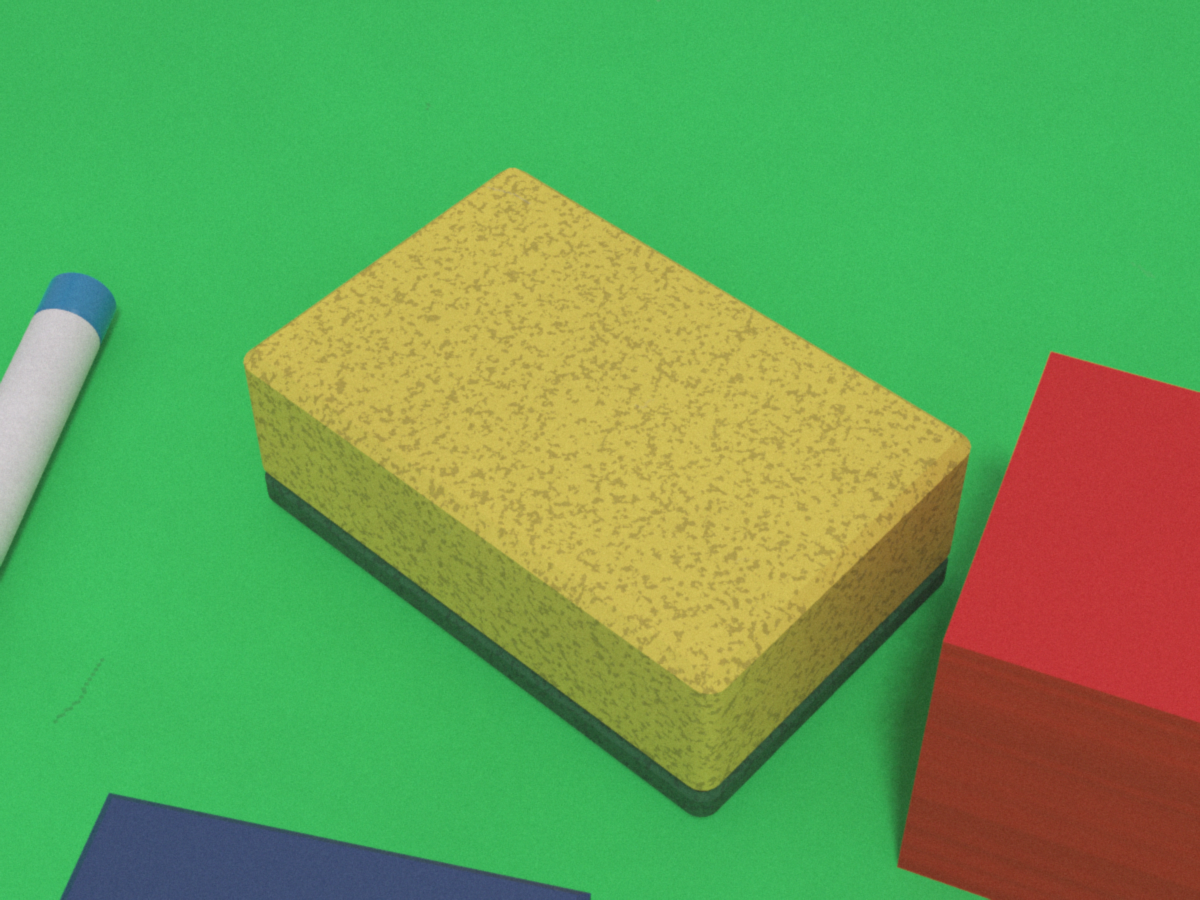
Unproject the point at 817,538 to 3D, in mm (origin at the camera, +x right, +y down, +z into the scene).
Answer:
(30, 12, 288)

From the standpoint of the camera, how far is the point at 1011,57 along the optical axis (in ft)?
1.358

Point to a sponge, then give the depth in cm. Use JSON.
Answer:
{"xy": [609, 480], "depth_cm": 29.5}

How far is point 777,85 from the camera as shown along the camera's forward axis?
408 mm

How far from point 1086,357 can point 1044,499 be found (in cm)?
9.8

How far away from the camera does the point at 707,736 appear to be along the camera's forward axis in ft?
0.921

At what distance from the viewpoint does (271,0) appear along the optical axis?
427 mm

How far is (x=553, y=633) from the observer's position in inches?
11.53

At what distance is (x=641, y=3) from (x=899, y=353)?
0.110m

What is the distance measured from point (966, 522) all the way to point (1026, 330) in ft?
0.152

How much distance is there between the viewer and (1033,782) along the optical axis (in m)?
0.265

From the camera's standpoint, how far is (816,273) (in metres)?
0.372

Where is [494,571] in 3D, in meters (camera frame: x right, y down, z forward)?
(-0.015, 0.017, 0.294)

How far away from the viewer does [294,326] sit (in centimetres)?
31.6

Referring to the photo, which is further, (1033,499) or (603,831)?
(603,831)

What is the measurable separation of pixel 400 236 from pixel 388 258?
0.176 ft

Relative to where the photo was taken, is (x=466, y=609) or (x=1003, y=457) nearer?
(x=466, y=609)

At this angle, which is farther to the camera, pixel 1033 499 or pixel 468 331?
pixel 468 331
